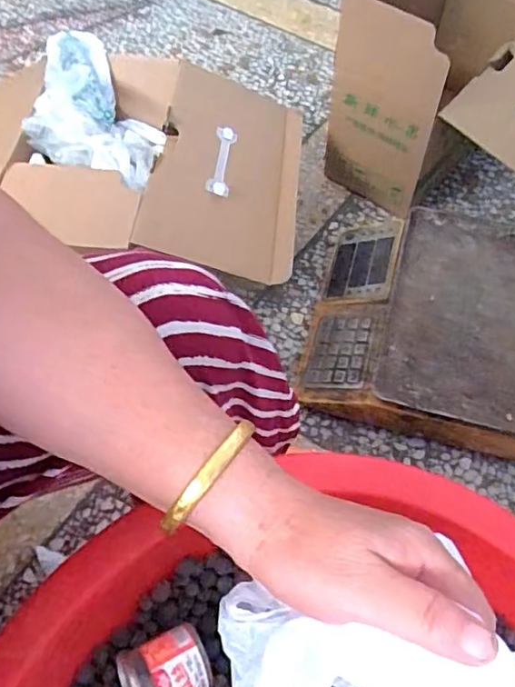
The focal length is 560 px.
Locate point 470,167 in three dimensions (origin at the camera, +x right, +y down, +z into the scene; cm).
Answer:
(40.8, -33.8, 103.3)

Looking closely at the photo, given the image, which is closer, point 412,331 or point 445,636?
point 445,636

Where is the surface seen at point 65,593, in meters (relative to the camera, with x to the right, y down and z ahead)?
(-0.134, 0.176, 0.418)

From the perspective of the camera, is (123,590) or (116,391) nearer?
(116,391)

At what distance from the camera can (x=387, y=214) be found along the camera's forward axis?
3.252 feet

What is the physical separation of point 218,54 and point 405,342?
855 mm

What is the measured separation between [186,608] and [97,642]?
7.0cm

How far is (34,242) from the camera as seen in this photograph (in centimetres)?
28.5

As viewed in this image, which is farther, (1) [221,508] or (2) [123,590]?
(2) [123,590]

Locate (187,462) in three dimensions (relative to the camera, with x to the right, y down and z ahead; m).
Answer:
(-0.030, 0.053, 0.254)

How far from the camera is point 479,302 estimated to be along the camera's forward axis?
76.6 centimetres

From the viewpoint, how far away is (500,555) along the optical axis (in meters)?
0.43

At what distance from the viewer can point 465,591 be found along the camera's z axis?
22.9 centimetres

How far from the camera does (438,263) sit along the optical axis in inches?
31.77

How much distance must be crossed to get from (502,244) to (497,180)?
28.0cm

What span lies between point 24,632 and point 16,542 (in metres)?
0.36

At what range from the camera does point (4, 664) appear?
39.0 cm

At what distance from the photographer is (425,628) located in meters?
0.21

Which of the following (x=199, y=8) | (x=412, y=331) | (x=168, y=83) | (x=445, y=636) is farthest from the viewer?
(x=199, y=8)

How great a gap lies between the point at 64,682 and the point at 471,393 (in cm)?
52.5

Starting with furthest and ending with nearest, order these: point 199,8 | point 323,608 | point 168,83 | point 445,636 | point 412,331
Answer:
point 199,8, point 168,83, point 412,331, point 323,608, point 445,636

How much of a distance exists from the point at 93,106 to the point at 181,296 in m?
0.64

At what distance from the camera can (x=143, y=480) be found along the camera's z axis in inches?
10.38
